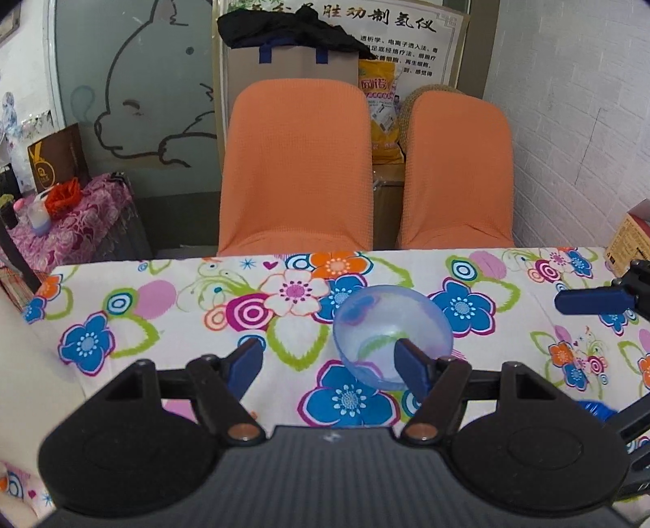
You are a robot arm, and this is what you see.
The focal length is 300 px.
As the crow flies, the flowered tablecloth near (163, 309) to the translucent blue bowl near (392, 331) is 23.8 centimetres.
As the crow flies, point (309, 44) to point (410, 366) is 95.7 centimetres.
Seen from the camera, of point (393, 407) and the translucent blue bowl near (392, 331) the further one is the translucent blue bowl near (392, 331).
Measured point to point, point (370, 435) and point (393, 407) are 19.1 centimetres apart.
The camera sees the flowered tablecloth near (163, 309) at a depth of 28.1 centimetres.
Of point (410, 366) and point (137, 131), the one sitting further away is point (137, 131).
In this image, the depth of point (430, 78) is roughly 99.7 centimetres.
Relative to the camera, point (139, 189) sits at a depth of 117.9 centimetres.
